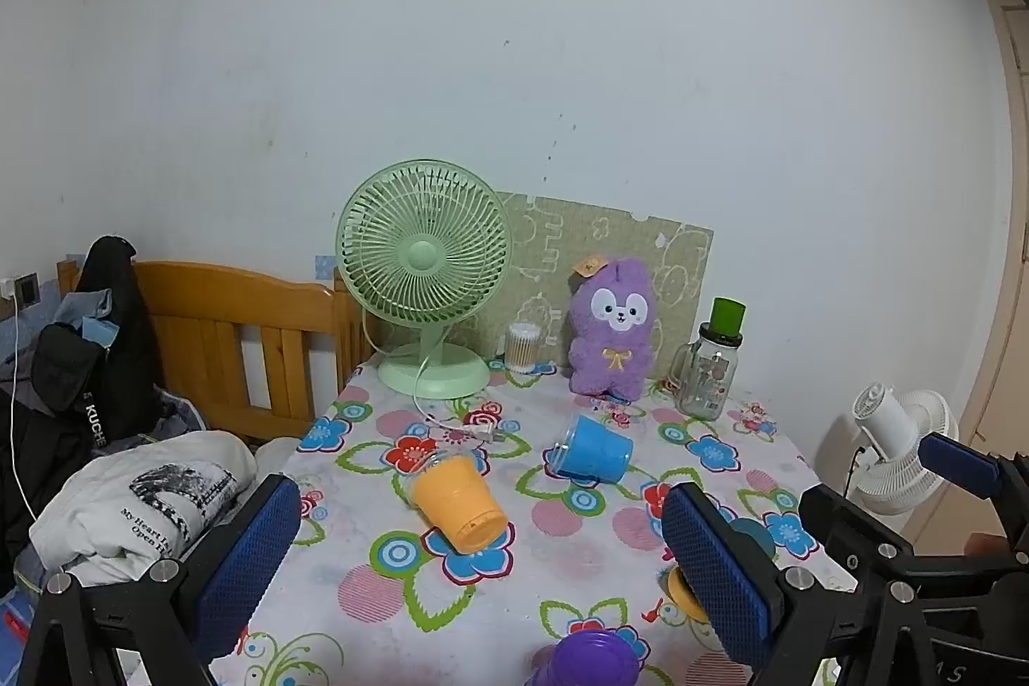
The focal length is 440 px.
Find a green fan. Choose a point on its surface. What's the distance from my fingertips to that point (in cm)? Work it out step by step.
Where the fingertips would meet: pixel (476, 467), depth ≈ 13.1 cm
Green fan: pixel (424, 231), depth ≈ 49.1 cm
Forward = object depth - fingertip depth = 49.1 - 13.1 = 36.0 cm
Right of the fingertips ≈ -6.1 cm
Down from the fingertips ≈ -17.7 cm
Total distance = √(forward² + right² + down²) = √(36.0² + (-6.1)² + (-17.7)²) = 40.6 cm
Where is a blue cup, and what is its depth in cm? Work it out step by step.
Position in the image: (594, 452)
Edge pixels: (581, 476), (605, 427)
Apparent span = √((605 - 581)² + (476 - 427)²) = 55 px
Real span ≈ 6.0 cm
Distance = focal length · real span / apparent span = 440 · 6.0 / 55 = 48.0 cm
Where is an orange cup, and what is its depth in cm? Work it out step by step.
Position in the image: (448, 490)
Edge pixels: (433, 525), (483, 477)
Apparent span = √((483 - 433)² + (525 - 477)²) = 69 px
Real span ≈ 6.1 cm
Distance = focal length · real span / apparent span = 440 · 6.1 / 69 = 38.9 cm
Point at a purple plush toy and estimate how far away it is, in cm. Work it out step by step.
Position in the image: (613, 305)
Edge pixels: (612, 261), (612, 393)
Apparent span = 393 - 261 = 132 px
Real span ≈ 21.0 cm
Distance = focal length · real span / apparent span = 440 · 21.0 / 132 = 70.0 cm
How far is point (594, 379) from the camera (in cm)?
65.3
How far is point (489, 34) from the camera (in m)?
0.563
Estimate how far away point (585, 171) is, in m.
0.640
